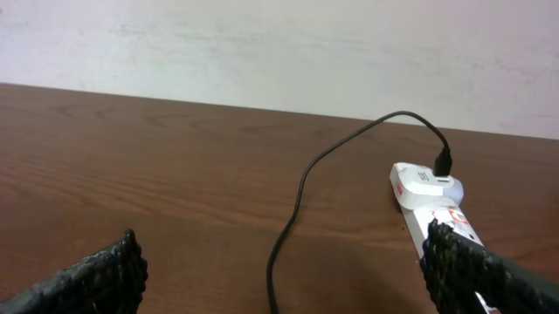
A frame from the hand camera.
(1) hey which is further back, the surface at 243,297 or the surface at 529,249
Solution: The surface at 529,249 is the farther one.
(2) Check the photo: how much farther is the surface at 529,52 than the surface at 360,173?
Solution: Something like 7.3 cm.
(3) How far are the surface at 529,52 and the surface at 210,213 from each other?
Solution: Around 61.0 cm.
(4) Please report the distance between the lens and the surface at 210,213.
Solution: Roughly 34.1 cm from the viewpoint.
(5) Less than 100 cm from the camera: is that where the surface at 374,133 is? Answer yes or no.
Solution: yes
